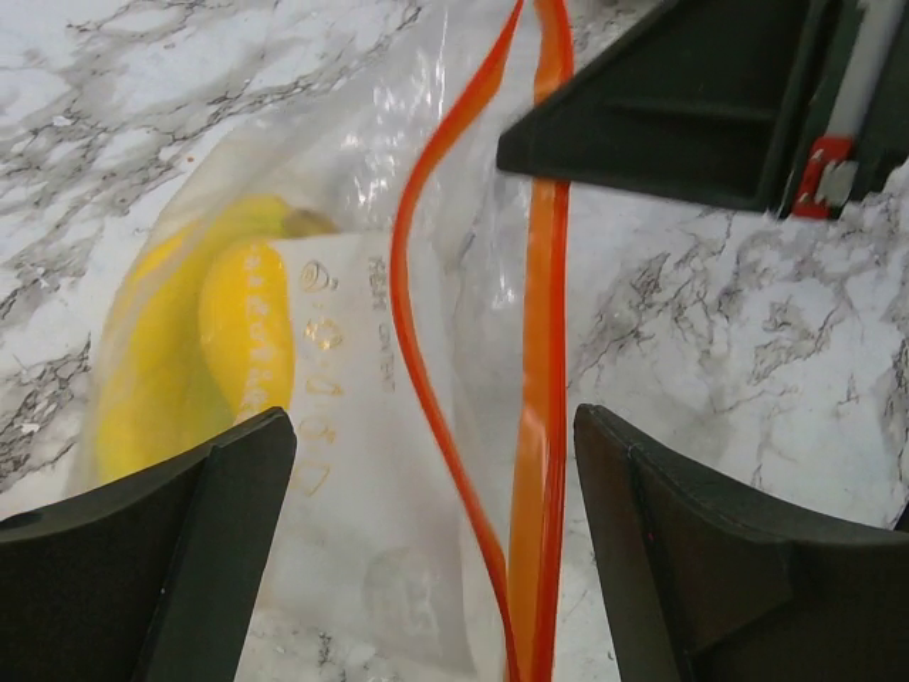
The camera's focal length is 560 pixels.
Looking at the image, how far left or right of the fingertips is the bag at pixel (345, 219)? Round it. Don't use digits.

six centimetres left

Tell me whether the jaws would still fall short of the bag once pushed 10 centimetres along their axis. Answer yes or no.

yes

